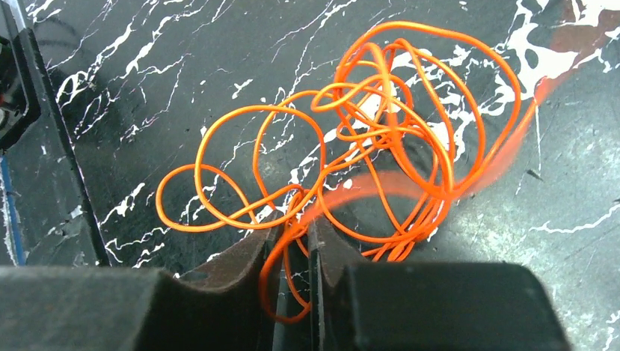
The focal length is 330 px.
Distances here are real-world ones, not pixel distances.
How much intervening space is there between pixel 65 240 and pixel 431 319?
265 mm

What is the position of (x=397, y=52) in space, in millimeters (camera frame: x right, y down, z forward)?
(44, -61, 161)

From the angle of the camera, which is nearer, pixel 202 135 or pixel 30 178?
pixel 202 135

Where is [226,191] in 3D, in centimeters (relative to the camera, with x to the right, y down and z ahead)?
(-4.6, 0.9, 17.9)

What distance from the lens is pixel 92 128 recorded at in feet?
0.788

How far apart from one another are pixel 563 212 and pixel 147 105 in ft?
0.785

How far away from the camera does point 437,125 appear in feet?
0.473

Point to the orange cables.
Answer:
[383,123]

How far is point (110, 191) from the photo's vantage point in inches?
8.45

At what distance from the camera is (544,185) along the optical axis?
123mm

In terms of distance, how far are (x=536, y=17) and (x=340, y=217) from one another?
0.403 ft

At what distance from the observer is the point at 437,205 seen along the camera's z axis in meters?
0.132

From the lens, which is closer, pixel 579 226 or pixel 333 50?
pixel 579 226

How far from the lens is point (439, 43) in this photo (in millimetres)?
154

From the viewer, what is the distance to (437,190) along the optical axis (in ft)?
0.434

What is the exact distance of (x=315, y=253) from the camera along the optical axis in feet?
0.311

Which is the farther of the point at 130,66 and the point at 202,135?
the point at 130,66

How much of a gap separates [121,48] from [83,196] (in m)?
0.118
